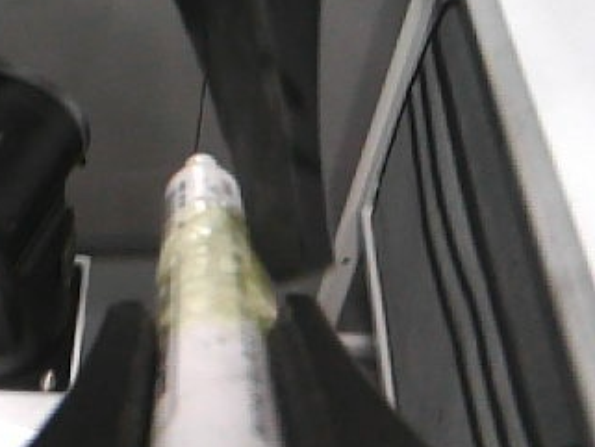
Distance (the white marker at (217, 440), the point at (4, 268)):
11 centimetres
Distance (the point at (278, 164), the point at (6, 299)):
9 centimetres
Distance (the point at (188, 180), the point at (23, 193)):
24 centimetres
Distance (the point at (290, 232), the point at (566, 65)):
43 centimetres
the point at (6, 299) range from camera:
19 centimetres
